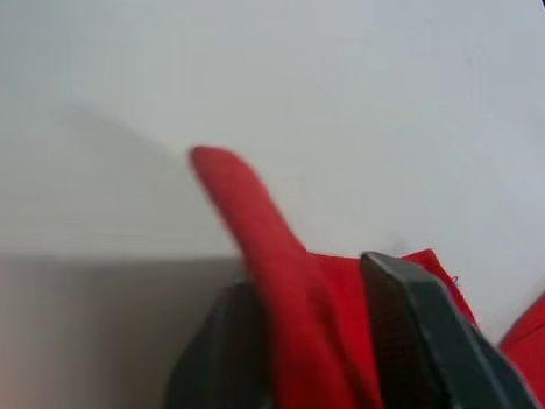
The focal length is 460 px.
- Camera distance of pixel <85, 251> (centimetres)?
- 9.0 centimetres
- Camera distance of pixel <344, 230> (centimetres)?
- 13.5 centimetres
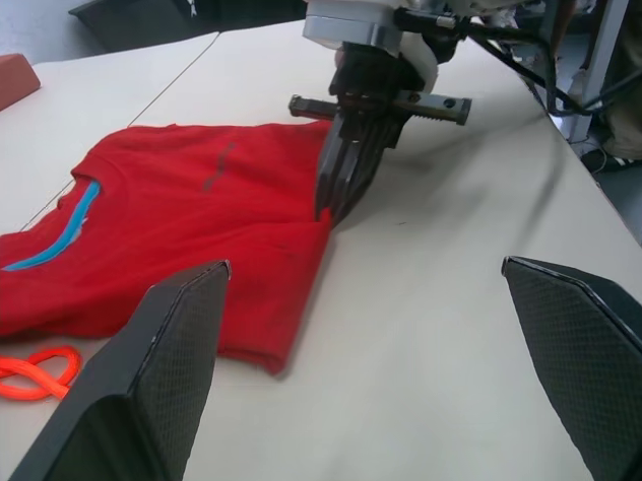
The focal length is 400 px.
- Camera distance of pixel <432, 74> (centimetres)?
- 24.7 centimetres
- Camera distance of pixel <427, 43> (centimetres)?
- 23.5 centimetres
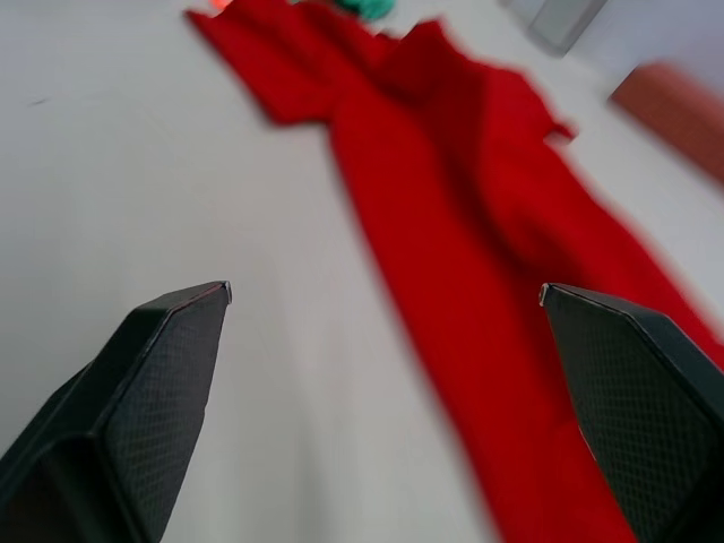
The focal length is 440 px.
- Camera distance of pixel <450, 353> (centimetres)?
- 19.5 centimetres
- Camera distance of pixel <330, 433> (centimetres)?
- 15.6 centimetres
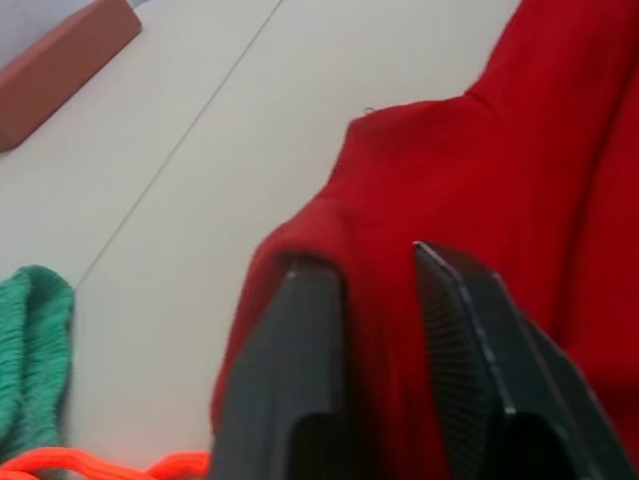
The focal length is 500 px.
- Camera distance of pixel <37, 438> (centimetres)?
- 15.6 centimetres
- Camera distance of pixel <289, 282> (centimetres)?
- 7.4 centimetres
